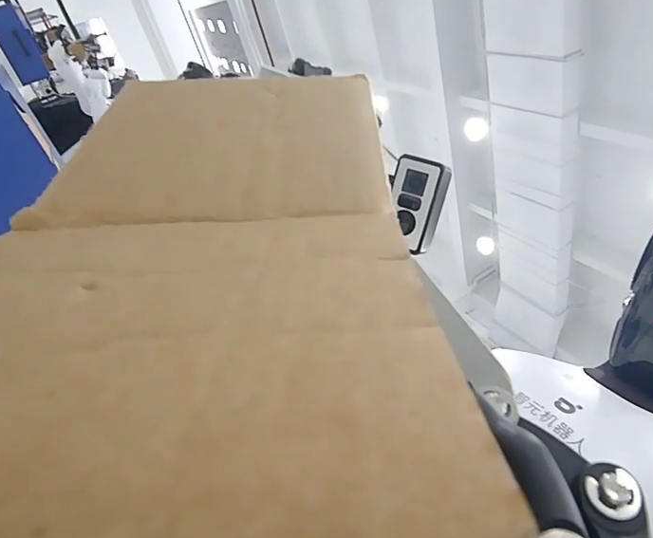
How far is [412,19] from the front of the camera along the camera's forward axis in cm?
581.5

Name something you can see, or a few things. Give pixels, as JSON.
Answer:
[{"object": "broad cardboard panel", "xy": [177, 414]}]

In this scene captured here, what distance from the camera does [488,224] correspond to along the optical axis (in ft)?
22.057

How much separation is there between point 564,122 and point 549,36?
0.913 m

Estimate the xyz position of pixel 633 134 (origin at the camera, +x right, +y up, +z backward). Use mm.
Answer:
(3214, 1426, -4323)

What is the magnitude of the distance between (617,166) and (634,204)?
476 millimetres

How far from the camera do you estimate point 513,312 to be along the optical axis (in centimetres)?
657.1

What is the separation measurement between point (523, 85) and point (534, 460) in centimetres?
554.9

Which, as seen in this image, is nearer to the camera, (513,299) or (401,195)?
(401,195)

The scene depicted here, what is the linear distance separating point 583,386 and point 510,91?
5322 mm

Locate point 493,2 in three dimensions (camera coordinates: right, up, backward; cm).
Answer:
(176.6, 287.0, -458.1)

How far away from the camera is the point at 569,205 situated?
5249 millimetres

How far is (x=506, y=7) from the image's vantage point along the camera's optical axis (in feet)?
14.724

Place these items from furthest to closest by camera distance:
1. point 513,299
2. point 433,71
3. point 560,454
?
point 513,299 > point 433,71 > point 560,454

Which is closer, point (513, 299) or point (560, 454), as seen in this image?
point (560, 454)

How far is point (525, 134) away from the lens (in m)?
5.015

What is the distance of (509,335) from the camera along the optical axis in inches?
274.57

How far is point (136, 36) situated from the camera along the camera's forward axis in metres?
7.980
